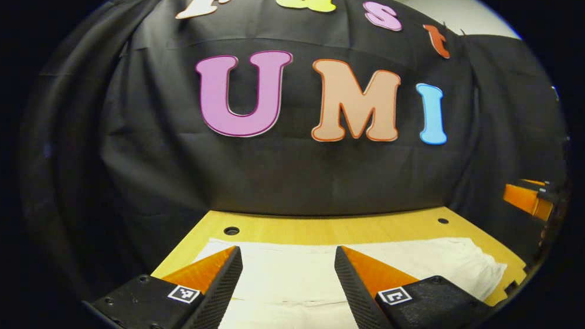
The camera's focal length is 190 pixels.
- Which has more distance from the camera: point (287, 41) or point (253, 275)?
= point (287, 41)
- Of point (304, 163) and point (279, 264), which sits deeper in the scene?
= point (304, 163)
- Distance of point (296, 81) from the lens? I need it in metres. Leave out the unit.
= 0.483
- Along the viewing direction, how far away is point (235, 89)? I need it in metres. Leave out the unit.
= 0.484
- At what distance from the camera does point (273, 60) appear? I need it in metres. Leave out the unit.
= 0.459
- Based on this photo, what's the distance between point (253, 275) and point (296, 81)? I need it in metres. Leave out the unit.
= 0.577
